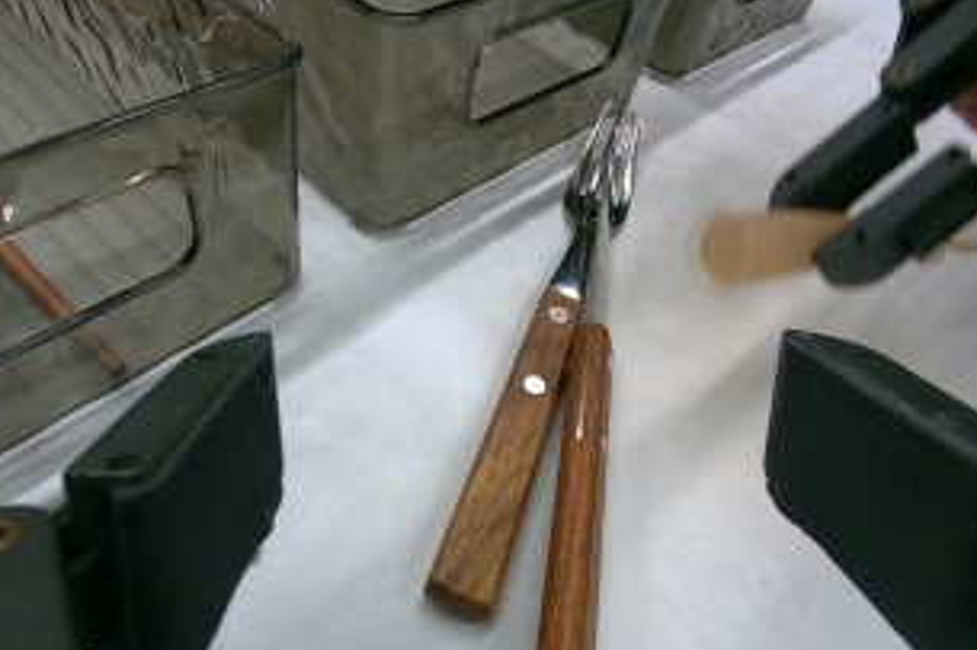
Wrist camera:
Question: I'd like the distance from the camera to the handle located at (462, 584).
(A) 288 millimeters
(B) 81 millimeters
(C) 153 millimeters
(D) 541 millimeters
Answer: (C)

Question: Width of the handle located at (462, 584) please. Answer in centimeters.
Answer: 1.4 centimeters.

